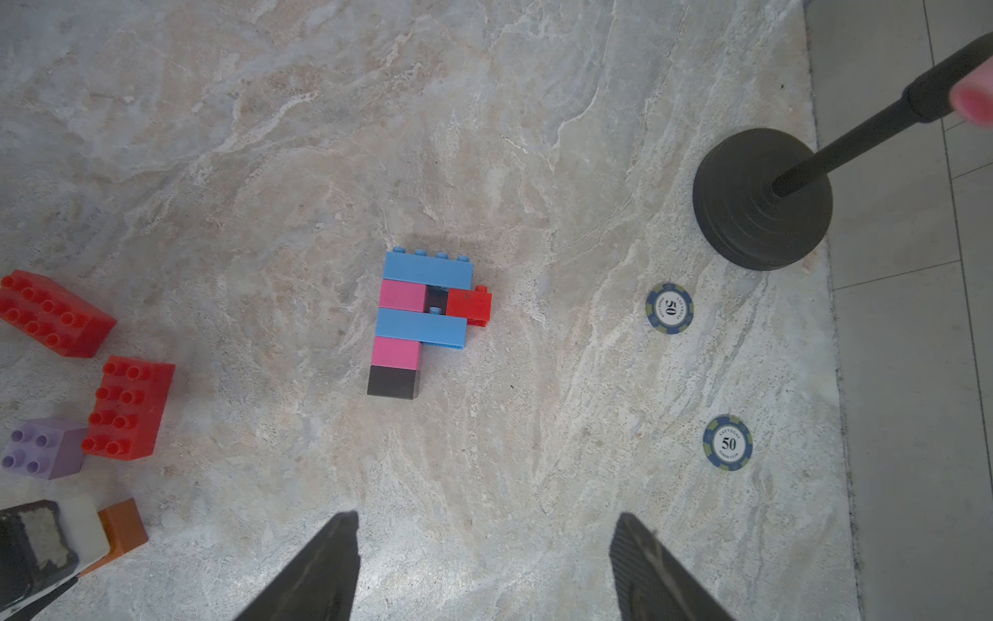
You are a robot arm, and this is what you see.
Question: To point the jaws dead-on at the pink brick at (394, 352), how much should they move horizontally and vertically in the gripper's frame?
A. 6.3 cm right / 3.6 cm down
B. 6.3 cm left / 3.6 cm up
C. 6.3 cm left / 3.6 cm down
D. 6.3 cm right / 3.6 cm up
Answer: C

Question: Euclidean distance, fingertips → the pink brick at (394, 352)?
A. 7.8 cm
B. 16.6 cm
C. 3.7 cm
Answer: B

